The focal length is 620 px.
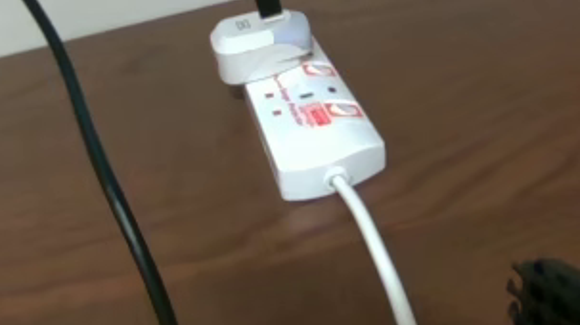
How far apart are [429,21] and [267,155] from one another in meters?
0.21

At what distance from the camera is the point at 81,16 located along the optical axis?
577 millimetres

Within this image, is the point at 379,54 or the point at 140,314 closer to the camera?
the point at 140,314

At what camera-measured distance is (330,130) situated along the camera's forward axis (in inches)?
14.46

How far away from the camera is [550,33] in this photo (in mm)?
480

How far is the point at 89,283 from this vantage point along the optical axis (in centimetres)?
32.8

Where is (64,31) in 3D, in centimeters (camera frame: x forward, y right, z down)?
(58.1, -22.2, -12.9)

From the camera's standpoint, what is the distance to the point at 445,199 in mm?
351

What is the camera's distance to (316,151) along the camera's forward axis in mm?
358

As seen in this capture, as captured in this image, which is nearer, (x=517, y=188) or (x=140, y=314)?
(x=140, y=314)

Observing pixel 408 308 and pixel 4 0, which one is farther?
pixel 4 0

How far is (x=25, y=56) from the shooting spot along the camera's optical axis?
1.859 feet

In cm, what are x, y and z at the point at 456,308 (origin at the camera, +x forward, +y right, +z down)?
(29.4, 7.1, 6.3)

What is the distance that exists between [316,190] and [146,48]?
0.857 ft

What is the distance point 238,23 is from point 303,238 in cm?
17.2

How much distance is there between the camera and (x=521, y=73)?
1.442 feet

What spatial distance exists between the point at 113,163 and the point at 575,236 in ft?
0.88

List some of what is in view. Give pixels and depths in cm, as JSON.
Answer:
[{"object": "white adapter", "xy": [244, 46], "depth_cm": 41.4}]
